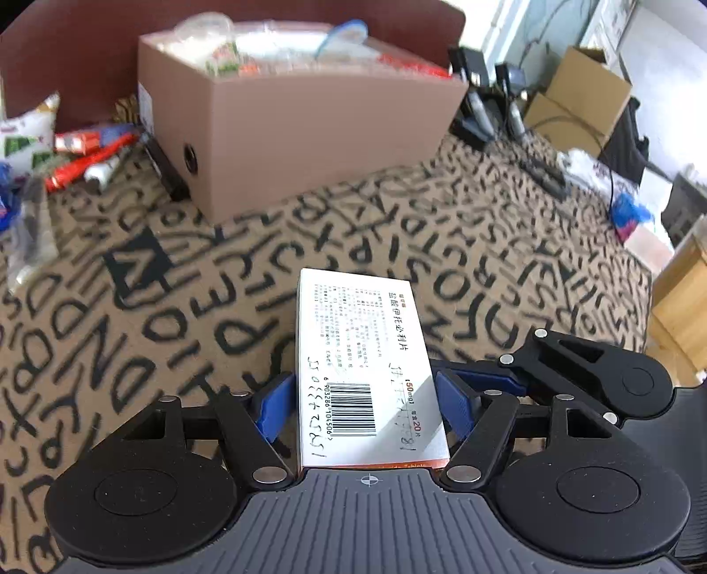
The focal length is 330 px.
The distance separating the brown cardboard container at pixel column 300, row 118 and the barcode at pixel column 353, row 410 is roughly 8in.
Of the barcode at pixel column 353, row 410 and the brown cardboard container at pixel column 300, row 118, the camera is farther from the brown cardboard container.
